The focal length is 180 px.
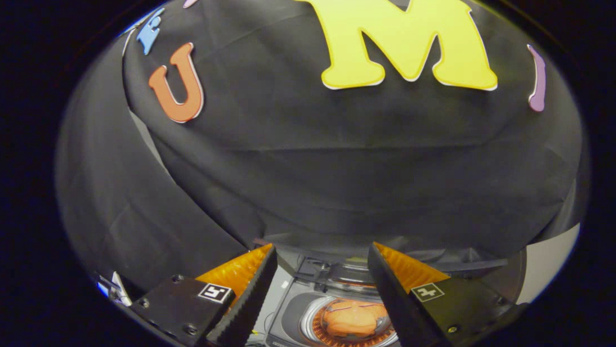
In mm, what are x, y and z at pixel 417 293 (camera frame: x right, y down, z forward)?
(53, 68, 59)

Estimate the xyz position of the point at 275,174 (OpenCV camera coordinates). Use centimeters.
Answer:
(-10.8, 0.3, 59.9)

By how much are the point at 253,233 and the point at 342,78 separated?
3.225 ft

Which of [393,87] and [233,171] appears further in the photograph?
[233,171]

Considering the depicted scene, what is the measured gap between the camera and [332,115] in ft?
1.294

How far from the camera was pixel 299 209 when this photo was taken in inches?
27.00

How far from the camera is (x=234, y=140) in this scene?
542mm

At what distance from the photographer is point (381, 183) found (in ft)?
1.626

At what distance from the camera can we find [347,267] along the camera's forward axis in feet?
1.148

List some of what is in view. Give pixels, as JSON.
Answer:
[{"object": "orange garment", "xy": [353, 318]}, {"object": "small top-loading washing machine", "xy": [292, 324]}]

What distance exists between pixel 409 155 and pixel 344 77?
0.264 meters

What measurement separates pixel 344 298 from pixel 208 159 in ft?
2.272

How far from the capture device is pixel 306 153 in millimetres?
499

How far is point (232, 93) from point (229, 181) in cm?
41.4

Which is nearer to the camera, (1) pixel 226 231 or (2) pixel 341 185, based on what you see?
(2) pixel 341 185

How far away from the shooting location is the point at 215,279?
81 mm

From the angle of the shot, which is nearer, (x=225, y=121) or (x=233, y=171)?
(x=225, y=121)

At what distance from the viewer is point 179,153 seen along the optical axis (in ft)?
2.175
